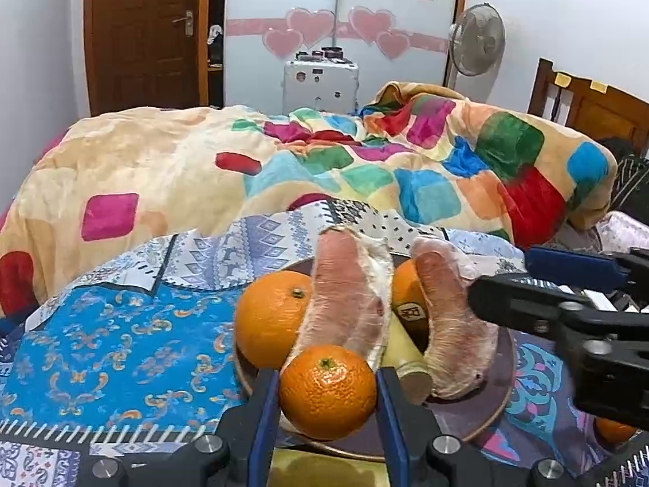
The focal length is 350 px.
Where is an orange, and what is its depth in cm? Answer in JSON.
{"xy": [326, 385], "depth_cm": 10.4}
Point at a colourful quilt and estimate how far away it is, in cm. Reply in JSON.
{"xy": [129, 178], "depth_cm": 48.1}
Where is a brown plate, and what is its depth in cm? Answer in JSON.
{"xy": [466, 416], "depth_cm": 18.6}
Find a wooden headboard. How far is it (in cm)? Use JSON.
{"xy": [600, 111], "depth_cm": 97.2}
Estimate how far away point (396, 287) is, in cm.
23.9
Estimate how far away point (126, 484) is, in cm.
6.1
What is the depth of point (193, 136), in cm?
67.2
